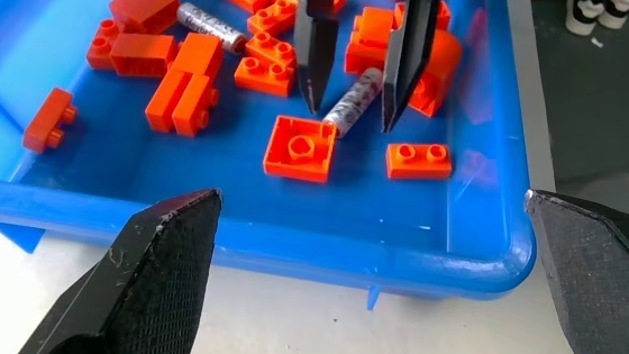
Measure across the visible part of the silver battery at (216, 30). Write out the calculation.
Actual span ≈ 4.5 cm
Edges: (179, 9), (244, 47)
Span in pixels = sqrt((244 - 179)^2 + (47 - 9)^2) = 75 px
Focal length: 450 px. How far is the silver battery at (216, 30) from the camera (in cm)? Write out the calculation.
Distance = focal length * actual span / span in pixels = 450 * 4.5 / 75 = 27.0 cm
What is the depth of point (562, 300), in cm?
8.6
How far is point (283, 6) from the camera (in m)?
0.266
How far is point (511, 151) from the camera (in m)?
0.162
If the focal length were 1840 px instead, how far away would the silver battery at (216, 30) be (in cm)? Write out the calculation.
Distance = focal length * actual span / span in pixels = 1840 * 4.5 / 75 = 110.4 cm
